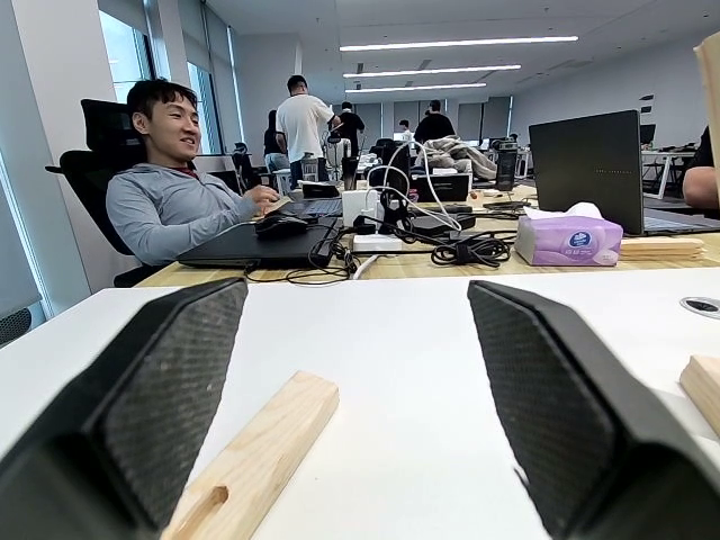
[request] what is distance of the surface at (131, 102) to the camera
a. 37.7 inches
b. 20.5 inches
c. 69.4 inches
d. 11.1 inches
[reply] a
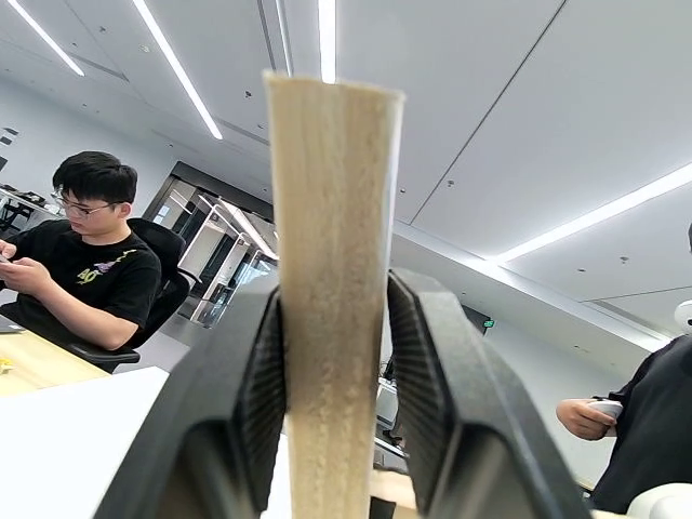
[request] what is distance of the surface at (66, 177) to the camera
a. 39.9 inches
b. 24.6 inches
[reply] a
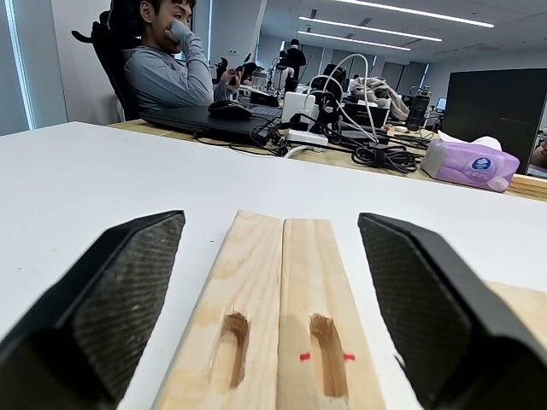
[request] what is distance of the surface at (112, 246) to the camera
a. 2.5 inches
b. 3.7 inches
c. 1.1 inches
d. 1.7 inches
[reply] a
